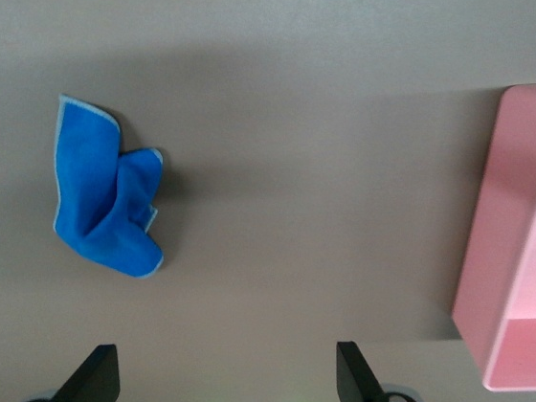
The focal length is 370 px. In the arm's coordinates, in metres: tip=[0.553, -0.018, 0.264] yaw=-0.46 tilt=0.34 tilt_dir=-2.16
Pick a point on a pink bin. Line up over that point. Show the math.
Pink bin: pixel (505, 307)
Where the gripper would land: (252, 161)
Gap right in the image: about 0.252 m
Gap up in the image: about -0.117 m
Image right, in the arm's axes = (cos(yaw), sin(yaw)) = (cos(-0.46), sin(-0.46)) = (0.896, -0.444)
Image up, in the arm's axes = (-sin(yaw), cos(yaw)) = (0.444, 0.896)
Move = gap right * image right + gap up * image up = 0.252 * (0.896, -0.444) + (-0.117) * (0.444, 0.896) = (0.174, -0.217) m
Target = tip + move = (0.553, -0.018) + (0.174, -0.217) = (0.727, -0.235) m
Distance to move = sqrt(0.174^2 + (-0.217)^2) = 0.278 m
Already lined up (within 0.02 m)? 0.278 >= 0.02, so no
